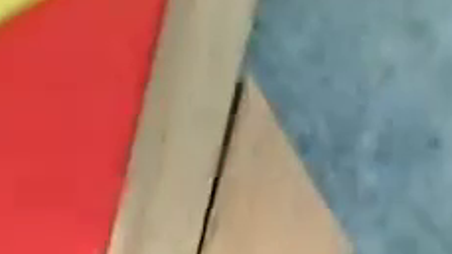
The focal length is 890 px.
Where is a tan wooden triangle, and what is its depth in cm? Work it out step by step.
Position in the image: (269, 223)
Endpoints: (212, 211), (350, 245)
Size in the image = sqrt((350 - 212)**2 + (245 - 211)**2) = 142 px
Physical size ~ 2.3 cm
Distance = focal length * physical size / size in the image = 890 * 2.3 / 142 = 14.4 cm
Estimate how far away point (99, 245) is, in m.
0.15
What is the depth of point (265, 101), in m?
0.14
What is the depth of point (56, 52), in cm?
14.1
